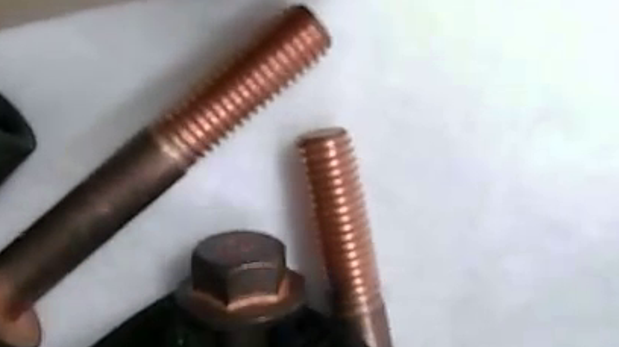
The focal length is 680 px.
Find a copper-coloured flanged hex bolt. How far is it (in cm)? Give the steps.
Position in the image: (334, 185)
Edge pixels: (322, 253), (373, 242)
Span in the image = √((373 - 322)² + (253 - 242)²) = 52 px
Actual span ≈ 1.0 cm
Distance = focal length × actual span / span in the image = 680 × 1.0 / 52 = 13.1 cm
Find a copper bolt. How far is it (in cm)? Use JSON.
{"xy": [243, 291], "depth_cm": 12.1}
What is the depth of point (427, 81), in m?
0.128
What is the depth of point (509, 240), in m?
0.136
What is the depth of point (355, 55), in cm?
12.8
